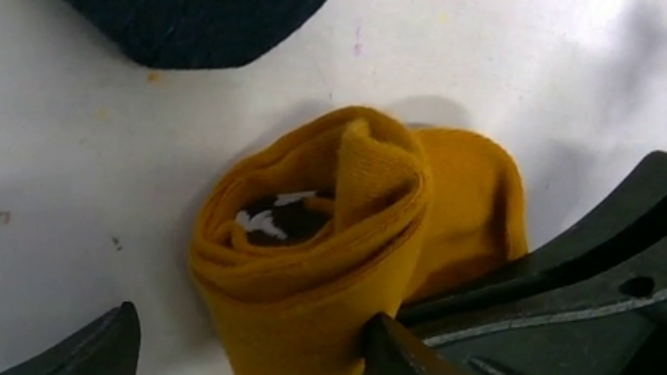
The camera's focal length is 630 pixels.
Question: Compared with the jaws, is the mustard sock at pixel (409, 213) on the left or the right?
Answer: right

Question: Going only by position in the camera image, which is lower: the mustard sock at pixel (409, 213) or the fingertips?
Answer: The fingertips

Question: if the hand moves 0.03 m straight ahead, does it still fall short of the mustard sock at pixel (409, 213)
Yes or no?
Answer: No

